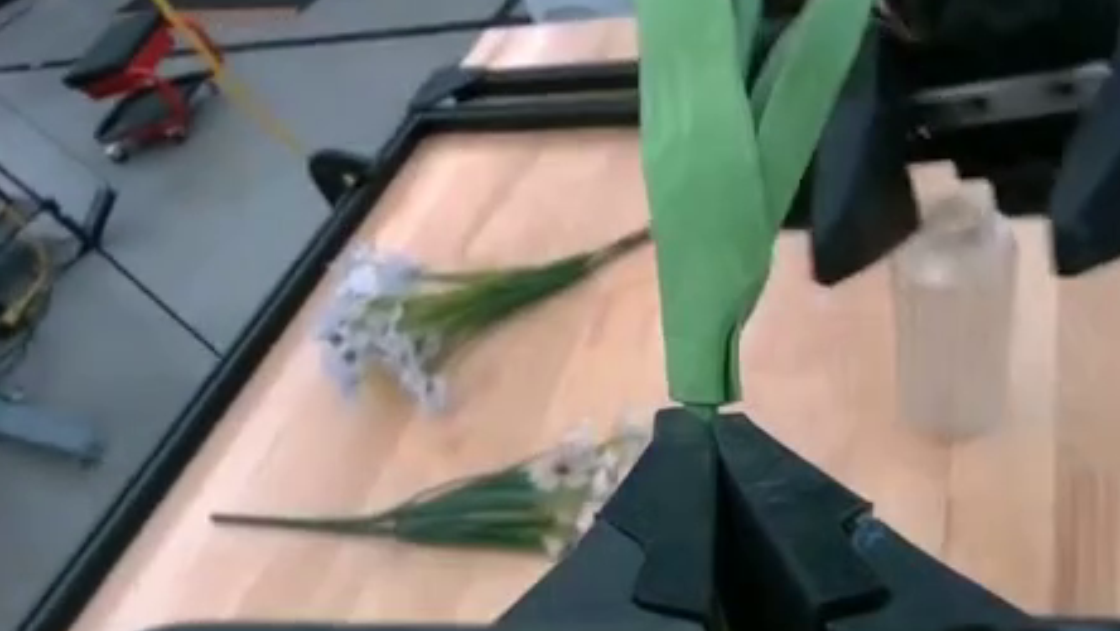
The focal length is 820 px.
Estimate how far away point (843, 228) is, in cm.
16.2
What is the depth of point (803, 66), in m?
0.123
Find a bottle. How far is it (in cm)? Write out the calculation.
Position in the image: (957, 324)
Opposite edges: (894, 311), (1012, 311)
Size in pixels = 1012 − 894 = 118 px
Physical size ≈ 5.1 cm
Depth = focal length × physical size / size in pixels = 820 × 5.1 / 118 = 35.4 cm
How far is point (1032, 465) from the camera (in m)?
0.399
